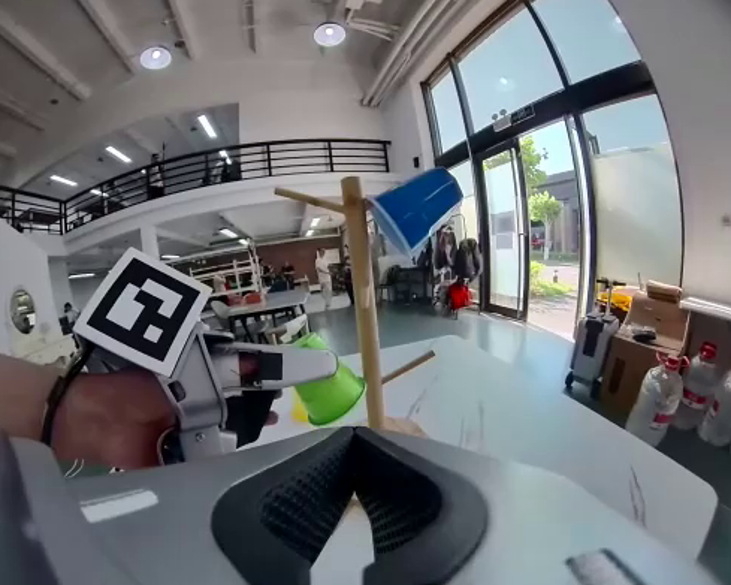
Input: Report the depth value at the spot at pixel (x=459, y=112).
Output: 320.7 centimeters
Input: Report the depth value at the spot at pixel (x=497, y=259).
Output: 315.1 centimeters
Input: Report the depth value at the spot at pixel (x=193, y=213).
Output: 369.1 centimeters
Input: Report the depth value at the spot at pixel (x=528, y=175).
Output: 242.5 centimeters
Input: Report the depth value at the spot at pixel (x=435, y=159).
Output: 396.3 centimeters
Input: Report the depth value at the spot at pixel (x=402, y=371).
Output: 25.2 centimeters
